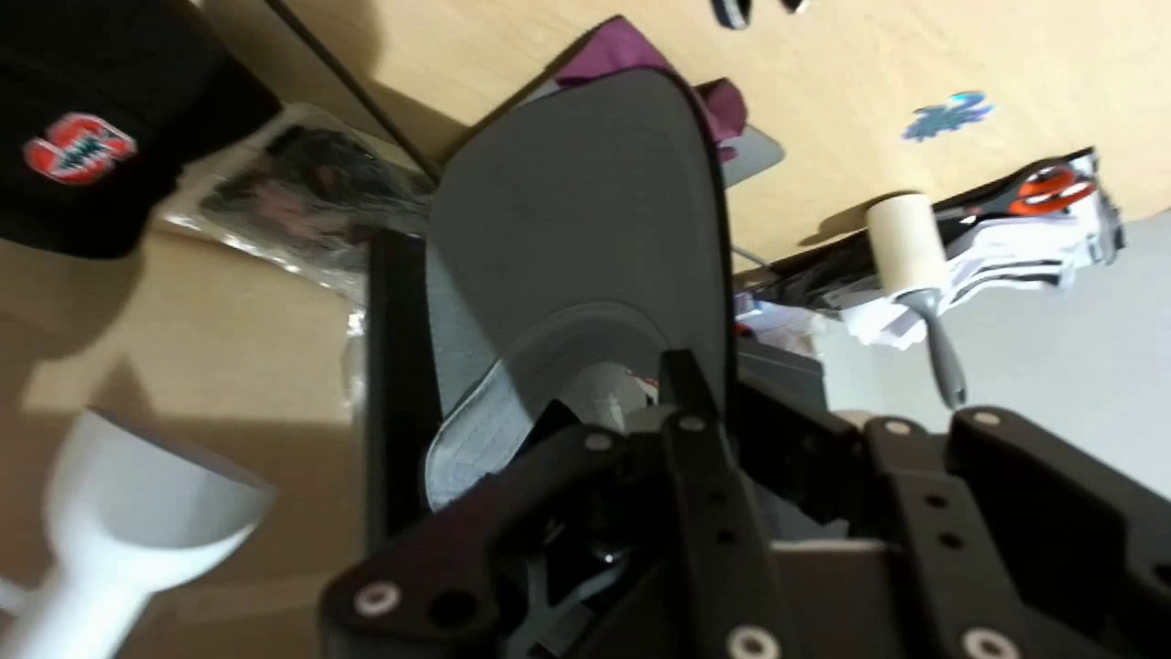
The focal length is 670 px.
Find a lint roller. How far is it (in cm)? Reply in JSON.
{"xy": [906, 243], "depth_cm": 70.7}
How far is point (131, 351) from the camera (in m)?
0.57
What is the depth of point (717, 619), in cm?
7.3
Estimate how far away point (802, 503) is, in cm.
13.2
